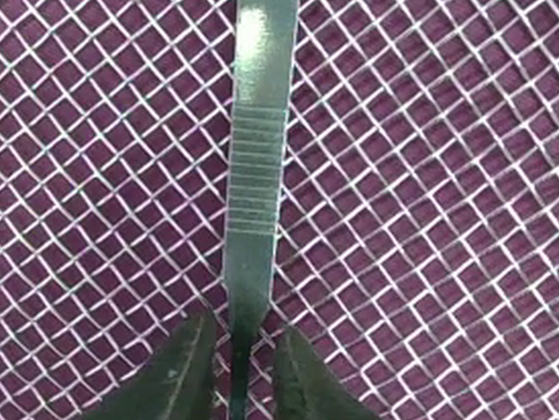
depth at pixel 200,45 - 0.141 metres
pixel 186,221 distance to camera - 0.150 metres
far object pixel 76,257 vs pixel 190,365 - Pixel 76,257
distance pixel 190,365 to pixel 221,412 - 0.041 metres
